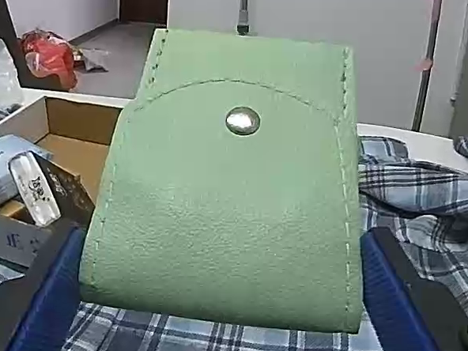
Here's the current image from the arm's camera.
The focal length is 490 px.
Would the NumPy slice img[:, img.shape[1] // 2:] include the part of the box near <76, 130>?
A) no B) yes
A
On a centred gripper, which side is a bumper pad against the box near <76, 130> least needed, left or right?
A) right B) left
A
